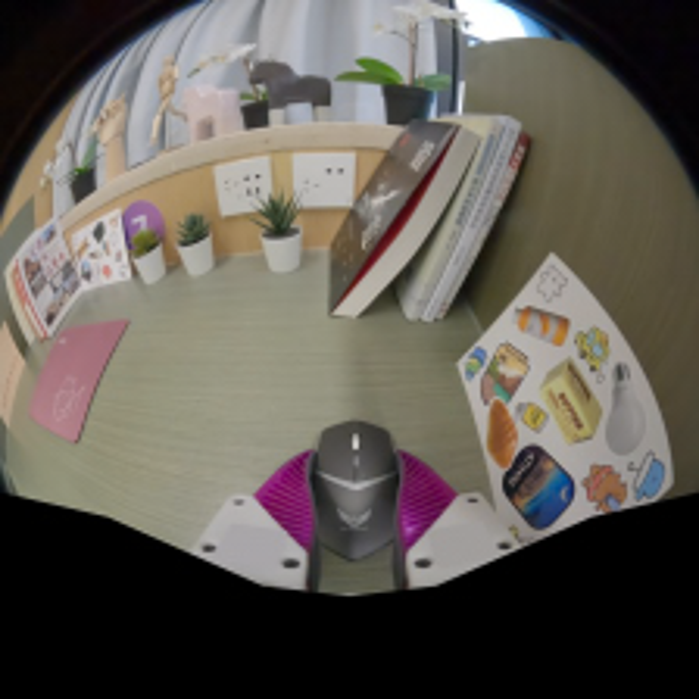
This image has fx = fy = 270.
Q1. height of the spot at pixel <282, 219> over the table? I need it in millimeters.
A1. 76

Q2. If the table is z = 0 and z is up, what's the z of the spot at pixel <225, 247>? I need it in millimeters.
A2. 18

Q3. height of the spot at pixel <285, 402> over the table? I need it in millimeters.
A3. 0

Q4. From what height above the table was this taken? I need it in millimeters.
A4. 206

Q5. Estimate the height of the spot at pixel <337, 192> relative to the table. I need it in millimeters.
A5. 100

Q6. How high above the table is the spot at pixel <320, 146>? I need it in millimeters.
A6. 174

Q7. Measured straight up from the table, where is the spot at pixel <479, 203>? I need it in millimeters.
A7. 148

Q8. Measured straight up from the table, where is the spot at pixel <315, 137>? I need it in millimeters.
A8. 188

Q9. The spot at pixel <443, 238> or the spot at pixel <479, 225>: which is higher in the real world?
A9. spot at pixel <479, 225>

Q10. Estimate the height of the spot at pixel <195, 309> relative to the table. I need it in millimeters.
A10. 0

